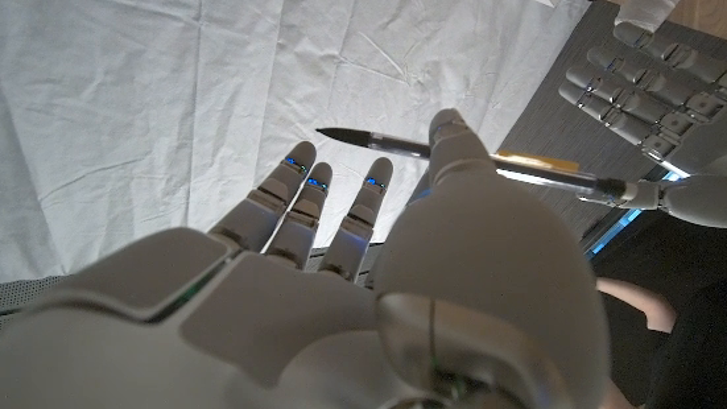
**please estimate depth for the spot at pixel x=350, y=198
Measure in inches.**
Roughly 32.1 inches.

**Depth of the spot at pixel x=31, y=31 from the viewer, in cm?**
Roughly 34.7 centimetres.

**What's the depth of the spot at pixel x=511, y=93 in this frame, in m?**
Roughly 0.884 metres.

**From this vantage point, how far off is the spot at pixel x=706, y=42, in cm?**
Roughly 62.8 centimetres.

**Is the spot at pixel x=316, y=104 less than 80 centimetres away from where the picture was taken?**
Yes.

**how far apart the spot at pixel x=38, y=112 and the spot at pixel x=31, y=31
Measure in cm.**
Roughly 9.8 centimetres.

